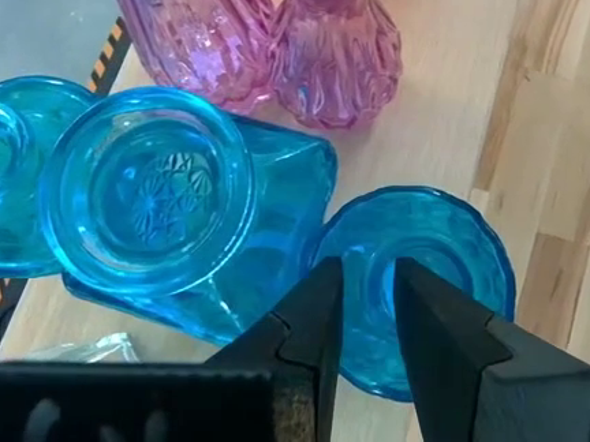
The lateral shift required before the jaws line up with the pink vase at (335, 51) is 0.010 meters to the left.
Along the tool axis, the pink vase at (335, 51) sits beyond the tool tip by 0.073 meters.
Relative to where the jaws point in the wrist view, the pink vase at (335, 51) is 0.051 meters up.
